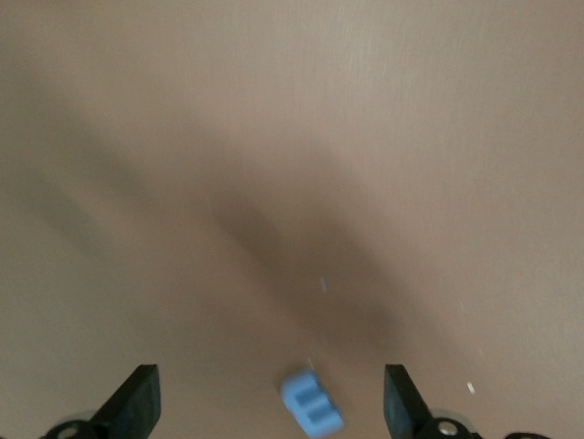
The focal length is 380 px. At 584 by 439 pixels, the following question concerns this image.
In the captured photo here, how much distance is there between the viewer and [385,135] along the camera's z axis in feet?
0.617

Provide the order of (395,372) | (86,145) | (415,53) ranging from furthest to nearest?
(86,145), (415,53), (395,372)

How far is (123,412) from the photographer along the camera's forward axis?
118 millimetres

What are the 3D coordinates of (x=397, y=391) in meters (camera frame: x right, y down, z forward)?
(0.036, 0.058, 0.127)

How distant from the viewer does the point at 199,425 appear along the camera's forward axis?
234 millimetres

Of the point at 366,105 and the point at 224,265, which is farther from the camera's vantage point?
the point at 224,265

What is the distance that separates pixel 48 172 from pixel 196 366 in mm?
135

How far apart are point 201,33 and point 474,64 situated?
13.0cm

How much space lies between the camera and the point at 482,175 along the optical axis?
18.9 cm

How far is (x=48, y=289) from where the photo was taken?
8.62 inches

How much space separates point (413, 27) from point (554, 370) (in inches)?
7.88

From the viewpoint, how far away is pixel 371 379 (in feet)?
0.718

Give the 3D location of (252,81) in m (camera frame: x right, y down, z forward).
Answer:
(-0.019, -0.067, 0.187)

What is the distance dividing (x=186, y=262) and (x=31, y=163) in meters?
0.096

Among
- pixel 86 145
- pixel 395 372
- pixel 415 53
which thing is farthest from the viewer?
pixel 86 145

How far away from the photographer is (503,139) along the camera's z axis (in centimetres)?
18.4

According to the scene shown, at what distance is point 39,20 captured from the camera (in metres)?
0.187

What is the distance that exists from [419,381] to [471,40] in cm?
18.2

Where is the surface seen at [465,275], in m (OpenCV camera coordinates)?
(0.093, 0.030, 0.201)

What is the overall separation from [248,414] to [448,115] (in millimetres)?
204

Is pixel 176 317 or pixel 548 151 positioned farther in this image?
pixel 176 317

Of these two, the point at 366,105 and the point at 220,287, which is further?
the point at 220,287

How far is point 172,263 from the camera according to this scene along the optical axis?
211 millimetres
